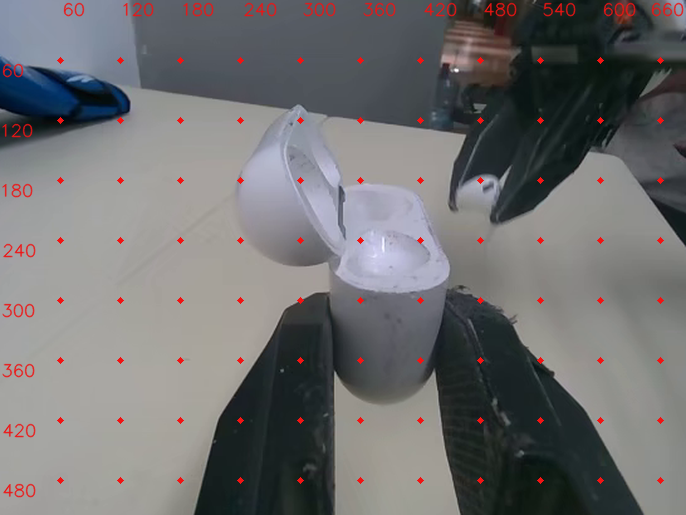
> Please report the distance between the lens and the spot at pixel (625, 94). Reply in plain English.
I'd estimate 193 mm.
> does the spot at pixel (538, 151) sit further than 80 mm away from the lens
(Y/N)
Y.
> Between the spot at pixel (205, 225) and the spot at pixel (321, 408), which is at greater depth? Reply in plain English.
The spot at pixel (205, 225) sits farther back.
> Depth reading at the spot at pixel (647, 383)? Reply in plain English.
About 259 mm.
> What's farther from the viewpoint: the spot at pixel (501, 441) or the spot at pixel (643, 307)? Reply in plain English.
The spot at pixel (643, 307) is further.
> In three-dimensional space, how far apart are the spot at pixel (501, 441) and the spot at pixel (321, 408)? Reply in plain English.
The distance is about 23 mm.
